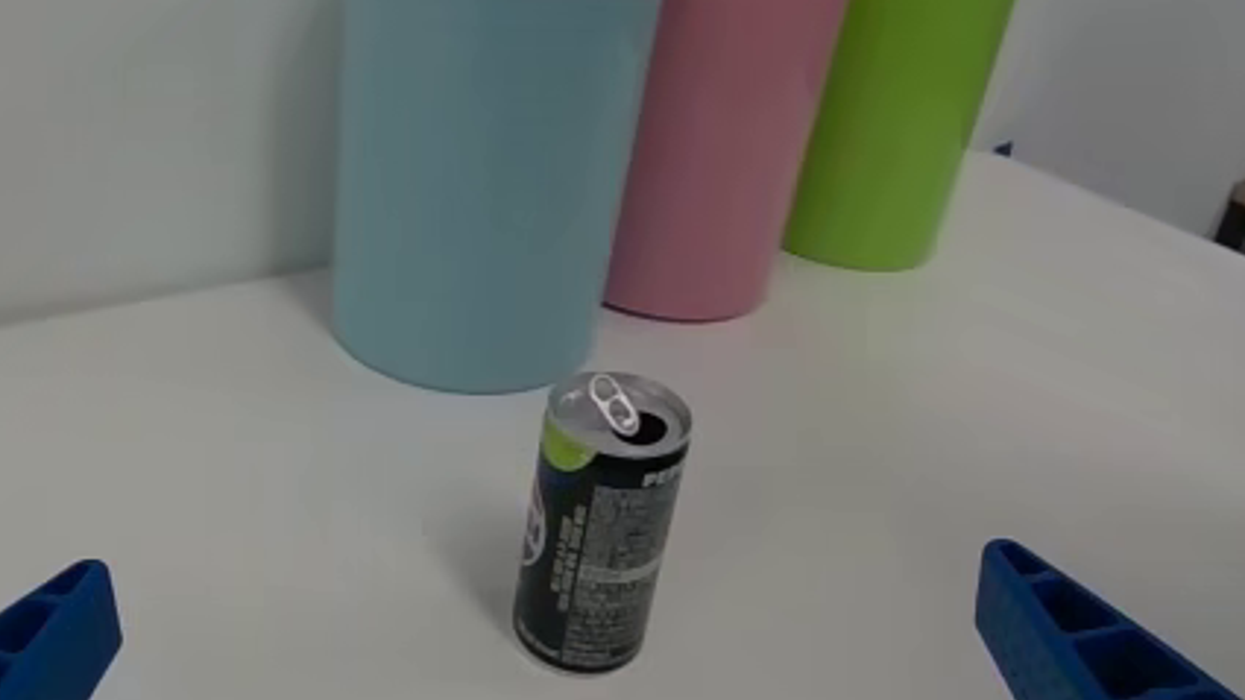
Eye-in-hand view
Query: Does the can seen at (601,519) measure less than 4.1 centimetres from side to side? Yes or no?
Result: No.
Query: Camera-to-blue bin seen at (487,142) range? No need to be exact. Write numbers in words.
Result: Fifty-four centimetres.
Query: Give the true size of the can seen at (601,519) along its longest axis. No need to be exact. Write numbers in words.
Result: Eleven centimetres.
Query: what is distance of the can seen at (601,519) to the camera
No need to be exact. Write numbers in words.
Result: Forty centimetres.
